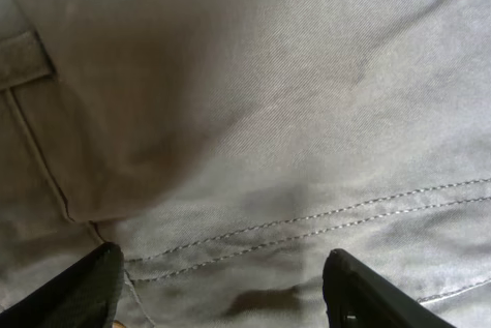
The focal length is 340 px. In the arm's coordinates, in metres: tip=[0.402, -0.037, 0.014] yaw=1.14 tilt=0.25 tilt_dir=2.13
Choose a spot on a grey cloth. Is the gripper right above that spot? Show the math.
Grey cloth: at (281, 107)
Going straight down, the gripper lands at: (215, 223)
Error right in the picture ≈ 0.021 m
Error up in the picture ≈ 0.041 m
Picture right, in the arm's axes = (cos(yaw), sin(yaw)) = (cos(1.14), sin(1.14)) = (0.418, 0.909)
Picture up, in the arm's axes = (-sin(yaw), cos(yaw)) = (-0.909, 0.418)
Move = error right × picture right + error up × picture up = 0.021 × (0.418, 0.909) + 0.041 × (-0.909, 0.418) = (-0.028, 0.036) m
Target = tip + move = (0.402, -0.037) + (-0.028, 0.036) = (0.374, -0.001) m
Length of the move = √((-0.028)² + 0.036²) = 0.046 m
Lined up (within 0.02 m)? 0.046 ≥ 0.02, so no
